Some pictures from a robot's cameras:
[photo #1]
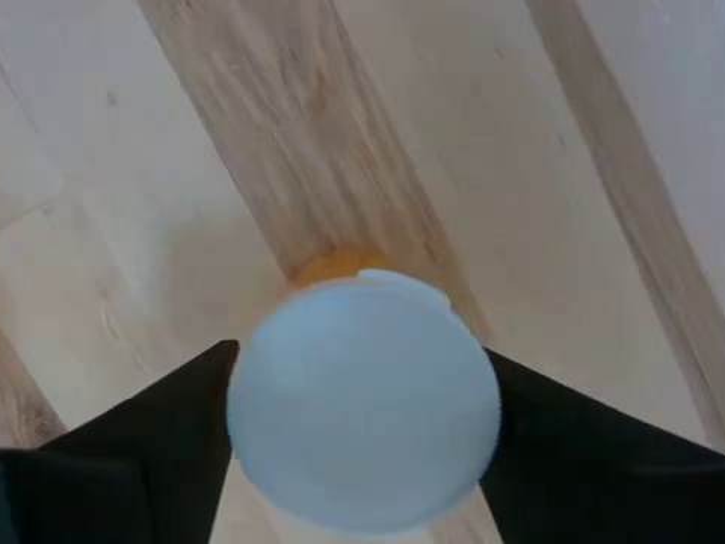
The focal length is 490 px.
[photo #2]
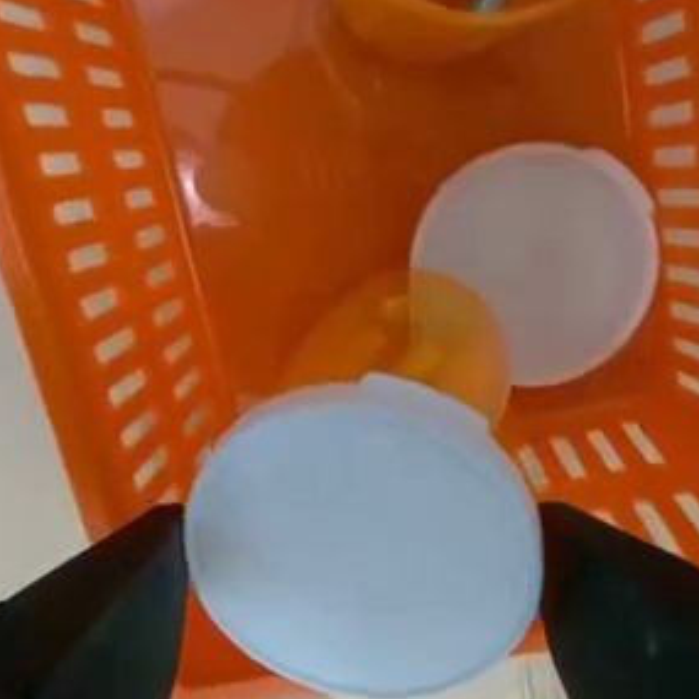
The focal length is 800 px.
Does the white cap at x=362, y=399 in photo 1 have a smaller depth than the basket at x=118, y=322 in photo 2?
Yep.

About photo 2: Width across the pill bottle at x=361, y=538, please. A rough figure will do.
40 millimeters.

